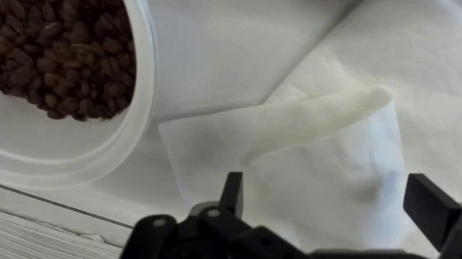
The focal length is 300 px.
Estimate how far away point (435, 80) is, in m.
0.151
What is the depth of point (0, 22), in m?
0.160
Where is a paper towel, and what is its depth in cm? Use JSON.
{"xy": [312, 148], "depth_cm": 15.7}
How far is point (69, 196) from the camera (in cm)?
24.0
